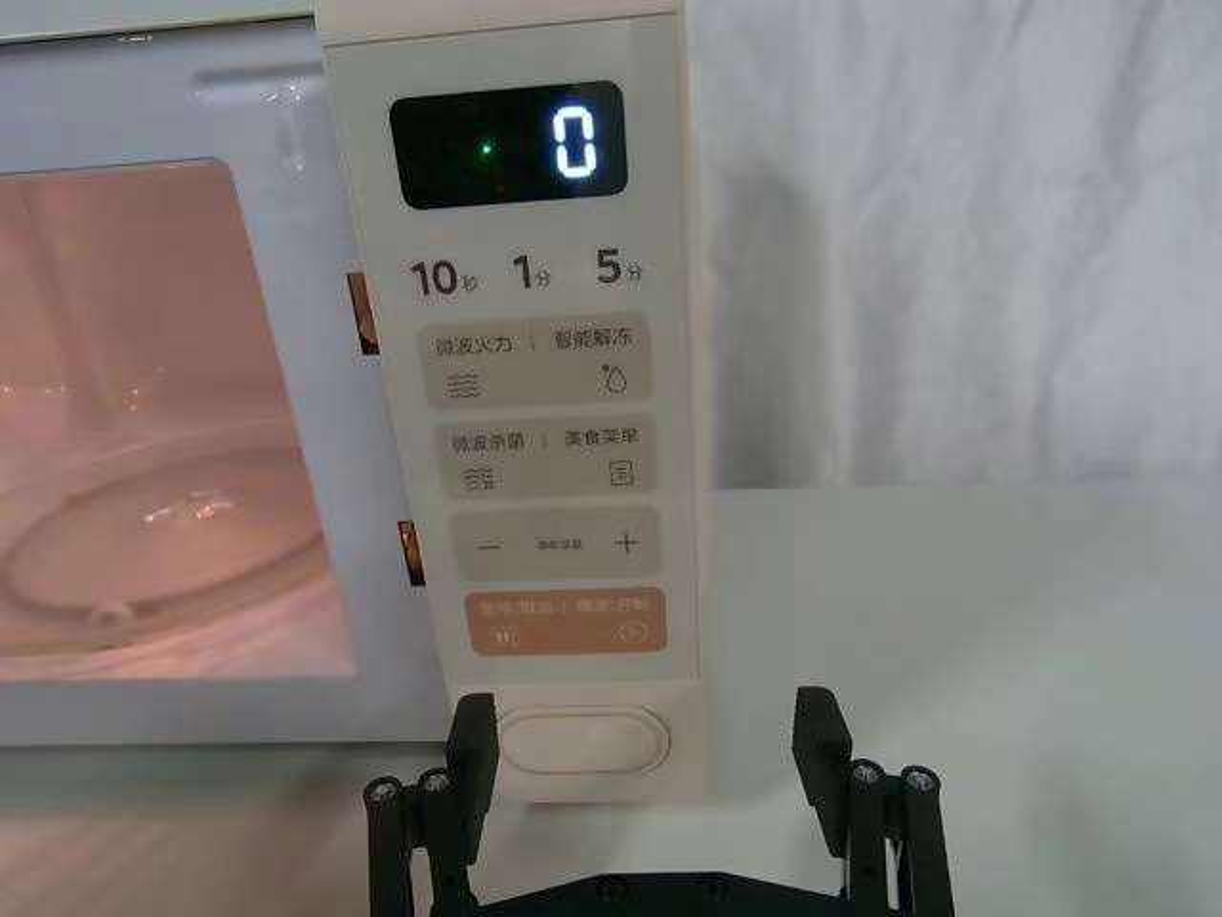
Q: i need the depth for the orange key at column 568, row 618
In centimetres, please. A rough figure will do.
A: Maybe 22 centimetres.
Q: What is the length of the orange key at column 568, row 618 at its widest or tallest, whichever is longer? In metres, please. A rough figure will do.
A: Probably 0.06 metres.
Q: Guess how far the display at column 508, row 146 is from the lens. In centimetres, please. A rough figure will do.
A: Approximately 17 centimetres.
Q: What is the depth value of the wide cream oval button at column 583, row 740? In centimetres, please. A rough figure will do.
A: Approximately 24 centimetres.
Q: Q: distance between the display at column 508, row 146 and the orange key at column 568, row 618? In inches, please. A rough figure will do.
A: 5 inches
